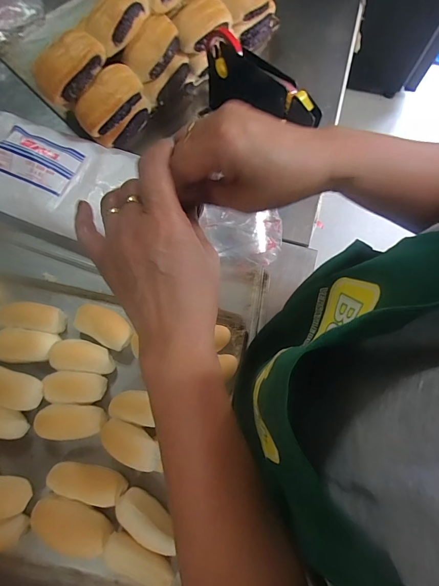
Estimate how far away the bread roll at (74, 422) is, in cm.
41.4
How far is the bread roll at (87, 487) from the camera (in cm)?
39.4
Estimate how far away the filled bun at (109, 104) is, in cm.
51.2
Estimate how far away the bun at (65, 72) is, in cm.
49.1
